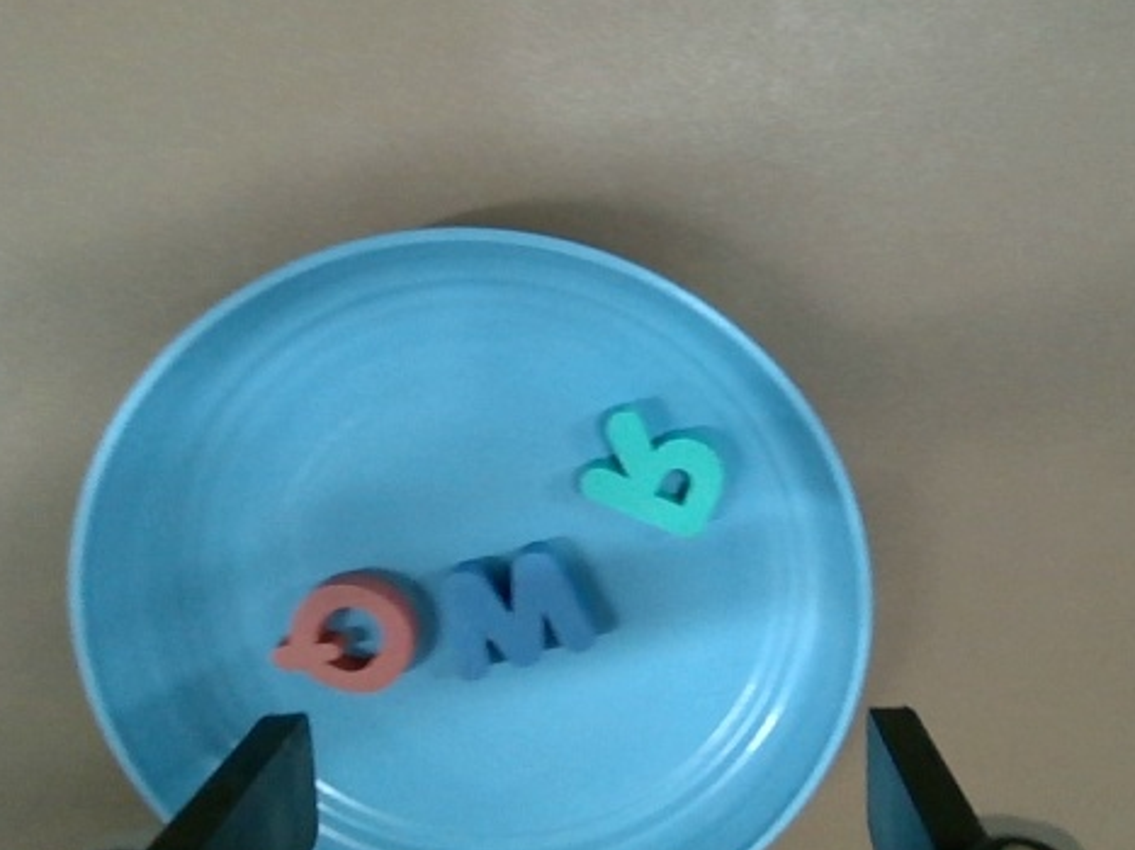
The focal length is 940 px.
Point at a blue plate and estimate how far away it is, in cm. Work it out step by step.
Pixel: (188, 523)
Edge pixels: (158, 358), (788, 821)
Apparent size = sqrt((788 - 158)^2 + (821 - 358)^2) = 782 px
Real size: about 19.6 cm
Distance from the camera = focal length * real size / apparent size = 940 * 19.6 / 782 = 23.6 cm
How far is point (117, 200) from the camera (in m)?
0.23
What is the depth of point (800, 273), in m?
0.24
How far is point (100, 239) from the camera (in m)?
0.24
